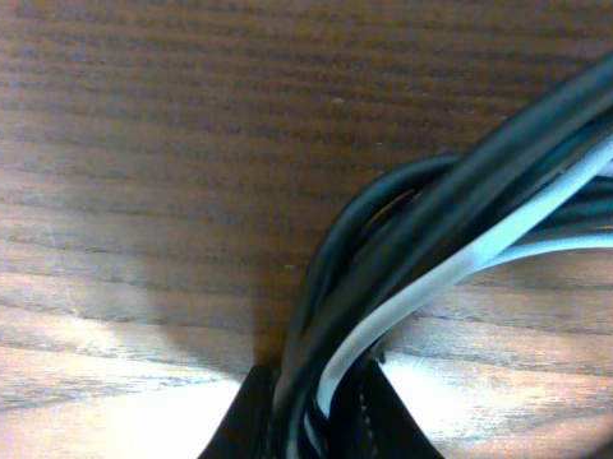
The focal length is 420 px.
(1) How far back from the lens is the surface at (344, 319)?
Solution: 7.9 cm
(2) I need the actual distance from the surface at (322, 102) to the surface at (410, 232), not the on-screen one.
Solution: 2.9 cm
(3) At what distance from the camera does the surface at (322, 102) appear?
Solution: 7.5 cm
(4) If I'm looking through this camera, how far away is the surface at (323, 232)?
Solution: 8.2 cm
